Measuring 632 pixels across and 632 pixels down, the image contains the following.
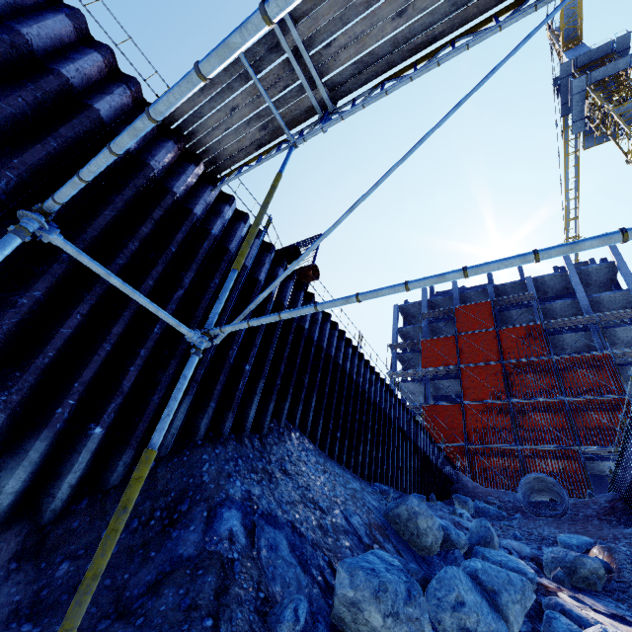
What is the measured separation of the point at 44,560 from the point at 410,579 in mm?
3811

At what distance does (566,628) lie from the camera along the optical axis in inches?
210

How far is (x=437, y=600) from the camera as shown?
187 inches

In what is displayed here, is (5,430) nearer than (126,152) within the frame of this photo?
Yes

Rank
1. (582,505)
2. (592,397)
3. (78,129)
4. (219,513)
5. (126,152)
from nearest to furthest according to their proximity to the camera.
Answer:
(219,513) < (78,129) < (126,152) < (582,505) < (592,397)

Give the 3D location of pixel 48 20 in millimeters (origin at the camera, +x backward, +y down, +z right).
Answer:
(-4477, -4190, -3784)

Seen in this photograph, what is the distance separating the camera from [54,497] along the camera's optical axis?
141 inches

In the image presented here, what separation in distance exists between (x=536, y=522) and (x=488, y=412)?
17522 mm

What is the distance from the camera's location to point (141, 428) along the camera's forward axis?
14.8 feet

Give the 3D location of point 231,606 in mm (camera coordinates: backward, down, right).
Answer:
(-3053, 2809, -816)

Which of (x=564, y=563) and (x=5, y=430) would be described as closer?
(x=5, y=430)

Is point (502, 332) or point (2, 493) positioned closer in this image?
point (2, 493)

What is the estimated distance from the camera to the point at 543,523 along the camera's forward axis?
1465cm

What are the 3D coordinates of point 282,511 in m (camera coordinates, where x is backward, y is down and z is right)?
(-4.79, 2.96, -0.50)

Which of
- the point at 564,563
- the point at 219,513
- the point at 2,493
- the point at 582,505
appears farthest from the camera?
the point at 582,505

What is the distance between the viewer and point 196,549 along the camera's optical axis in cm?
360

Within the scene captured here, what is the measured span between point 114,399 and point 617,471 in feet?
70.7

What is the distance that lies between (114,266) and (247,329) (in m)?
2.89

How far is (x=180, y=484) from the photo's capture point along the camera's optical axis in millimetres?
4414

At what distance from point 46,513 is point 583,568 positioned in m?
12.4

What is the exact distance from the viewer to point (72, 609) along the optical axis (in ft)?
6.17

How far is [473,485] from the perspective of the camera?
64.3 feet

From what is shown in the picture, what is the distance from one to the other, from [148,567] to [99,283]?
3.51m
